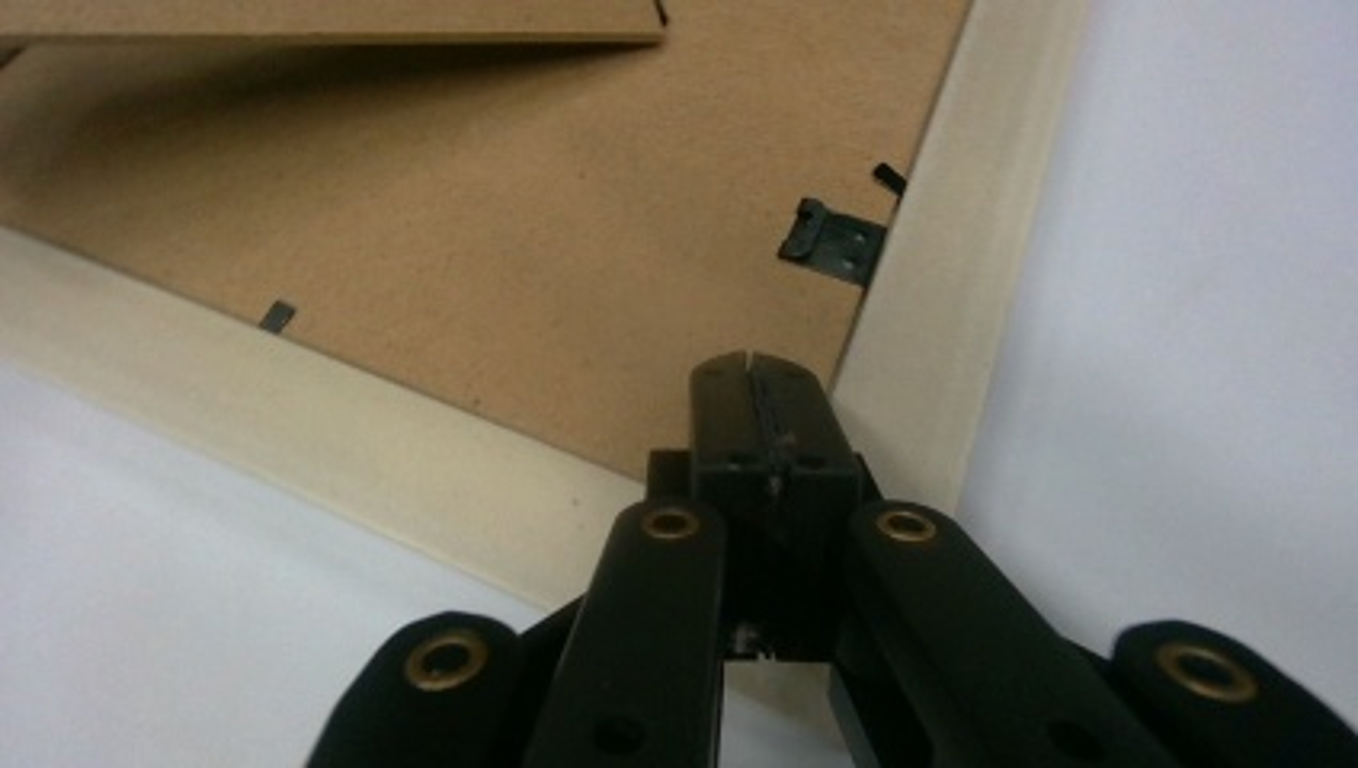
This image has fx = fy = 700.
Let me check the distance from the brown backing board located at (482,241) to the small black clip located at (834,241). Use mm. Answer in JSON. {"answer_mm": 76}
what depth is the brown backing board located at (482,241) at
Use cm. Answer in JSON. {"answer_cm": 15.4}
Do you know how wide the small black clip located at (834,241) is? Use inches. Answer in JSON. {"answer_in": 0.7}
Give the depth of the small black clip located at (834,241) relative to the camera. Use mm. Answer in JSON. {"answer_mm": 144}
